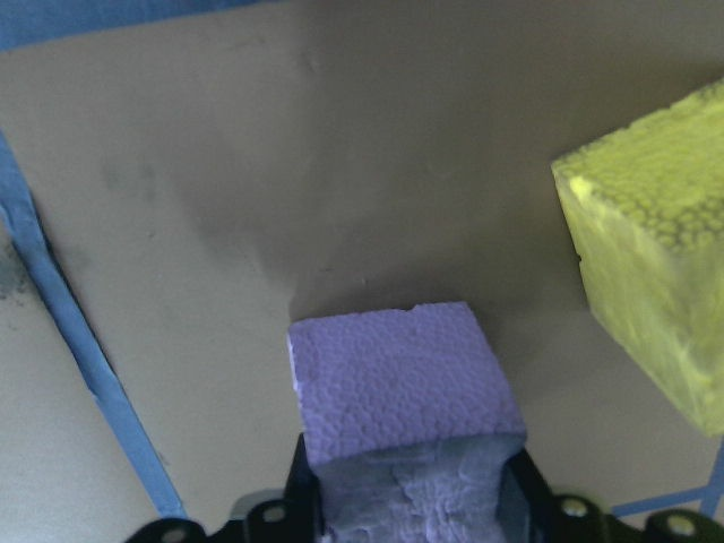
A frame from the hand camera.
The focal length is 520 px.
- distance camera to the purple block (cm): 14
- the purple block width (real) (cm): 6
